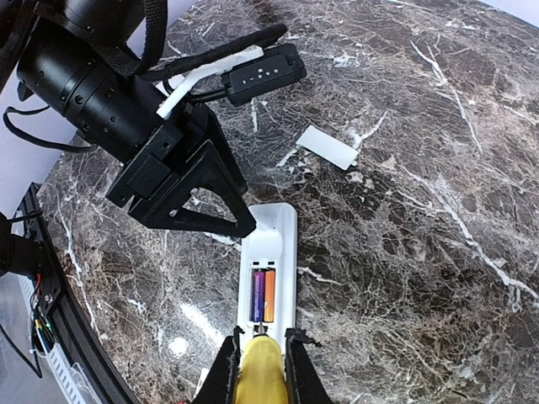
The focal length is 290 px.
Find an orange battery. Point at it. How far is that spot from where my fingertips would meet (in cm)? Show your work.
Where the fingertips would meet: pixel (262, 349), depth ≈ 9.4 cm
Orange battery: pixel (270, 275), depth ≈ 23.3 cm
Forward = object depth - fingertip depth = 23.3 - 9.4 = 13.9 cm
Right of the fingertips ≈ 0.7 cm
Down from the fingertips ≈ 0.8 cm
Distance = √(forward² + right² + down²) = √(13.9² + 0.7² + 0.8²) = 13.9 cm
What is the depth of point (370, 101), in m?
0.280
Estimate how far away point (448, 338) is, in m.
0.181
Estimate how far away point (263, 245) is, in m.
0.244
